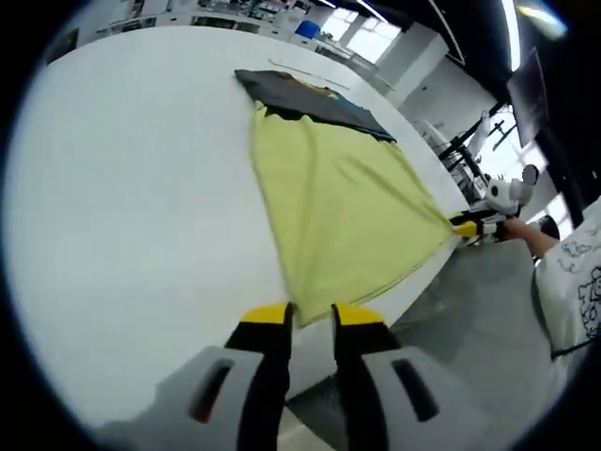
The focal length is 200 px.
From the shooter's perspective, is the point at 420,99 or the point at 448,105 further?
the point at 420,99

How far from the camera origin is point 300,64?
0.498 meters

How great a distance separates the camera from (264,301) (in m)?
0.122

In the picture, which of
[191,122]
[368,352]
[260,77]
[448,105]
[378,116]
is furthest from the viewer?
[448,105]

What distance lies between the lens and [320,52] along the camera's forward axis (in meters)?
2.433

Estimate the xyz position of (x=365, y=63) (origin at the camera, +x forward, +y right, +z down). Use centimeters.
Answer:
(203.6, 78.6, -220.1)

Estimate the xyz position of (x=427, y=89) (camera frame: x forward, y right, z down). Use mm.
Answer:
(3520, 2997, -3325)

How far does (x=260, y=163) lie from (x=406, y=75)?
470.9cm

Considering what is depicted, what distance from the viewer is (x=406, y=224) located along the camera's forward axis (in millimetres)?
258

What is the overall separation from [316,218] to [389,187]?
0.521ft

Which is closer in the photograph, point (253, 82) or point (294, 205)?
point (294, 205)

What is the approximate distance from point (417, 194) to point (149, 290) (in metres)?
0.395

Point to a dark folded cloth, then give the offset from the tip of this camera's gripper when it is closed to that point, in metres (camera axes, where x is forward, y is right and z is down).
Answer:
(310, 98), offset (0.189, 0.004, -0.275)

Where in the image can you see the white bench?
(122, 197)

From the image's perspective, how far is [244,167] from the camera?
0.172 metres

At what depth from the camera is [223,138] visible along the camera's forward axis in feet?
0.581

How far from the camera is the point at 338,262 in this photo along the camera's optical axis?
16.7 cm

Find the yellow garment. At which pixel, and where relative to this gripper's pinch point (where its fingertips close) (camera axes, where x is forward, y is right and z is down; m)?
(338, 207), offset (0.078, 0.032, -0.065)

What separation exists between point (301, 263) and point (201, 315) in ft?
0.273

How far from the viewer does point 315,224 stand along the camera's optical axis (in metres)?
0.176
